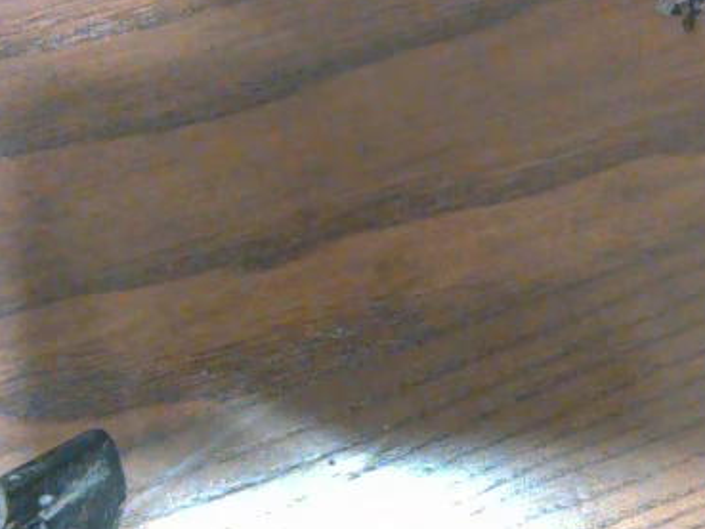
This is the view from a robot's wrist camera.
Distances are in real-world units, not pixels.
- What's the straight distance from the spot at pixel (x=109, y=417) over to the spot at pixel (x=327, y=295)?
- approximately 4.3 centimeters
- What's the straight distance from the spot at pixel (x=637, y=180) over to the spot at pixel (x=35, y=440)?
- approximately 11.4 centimeters
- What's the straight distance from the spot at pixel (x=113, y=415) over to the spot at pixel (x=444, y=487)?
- approximately 5.9 centimeters
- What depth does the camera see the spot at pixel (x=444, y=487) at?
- approximately 11.1 centimeters
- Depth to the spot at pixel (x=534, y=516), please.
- approximately 11.2 centimeters
